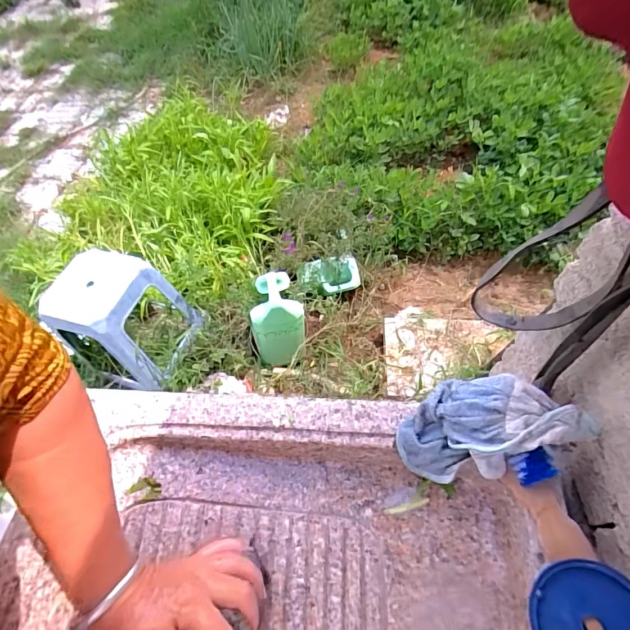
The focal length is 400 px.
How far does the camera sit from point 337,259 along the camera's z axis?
1.434 m

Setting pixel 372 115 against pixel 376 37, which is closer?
pixel 372 115

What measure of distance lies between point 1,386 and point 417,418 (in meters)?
0.348

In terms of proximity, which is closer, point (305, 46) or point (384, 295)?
point (384, 295)

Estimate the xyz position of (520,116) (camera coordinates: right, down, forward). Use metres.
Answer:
(0.851, -0.821, 1.655)

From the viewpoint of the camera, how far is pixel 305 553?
0.426 metres

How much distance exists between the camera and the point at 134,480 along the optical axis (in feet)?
1.429

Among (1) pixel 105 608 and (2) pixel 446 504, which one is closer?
(1) pixel 105 608

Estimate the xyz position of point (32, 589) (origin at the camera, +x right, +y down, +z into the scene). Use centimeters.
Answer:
(-26.2, 25.4, 37.1)

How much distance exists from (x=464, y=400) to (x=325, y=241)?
3.597ft

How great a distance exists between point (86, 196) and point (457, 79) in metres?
1.839

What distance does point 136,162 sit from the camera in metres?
1.907

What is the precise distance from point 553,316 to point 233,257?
1.130 meters

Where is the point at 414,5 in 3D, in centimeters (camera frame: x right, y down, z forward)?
(54.9, -170.2, 219.7)

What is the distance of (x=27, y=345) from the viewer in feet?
0.873

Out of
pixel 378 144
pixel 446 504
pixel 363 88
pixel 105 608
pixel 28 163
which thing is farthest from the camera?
pixel 28 163

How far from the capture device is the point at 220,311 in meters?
1.296

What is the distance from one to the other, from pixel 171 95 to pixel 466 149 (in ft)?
5.598

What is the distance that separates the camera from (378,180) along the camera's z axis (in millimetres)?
1580

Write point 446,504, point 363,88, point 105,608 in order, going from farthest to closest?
point 363,88 → point 446,504 → point 105,608

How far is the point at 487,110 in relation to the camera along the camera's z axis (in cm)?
169.9

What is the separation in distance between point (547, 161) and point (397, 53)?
4.037 ft

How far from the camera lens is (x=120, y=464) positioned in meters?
0.437
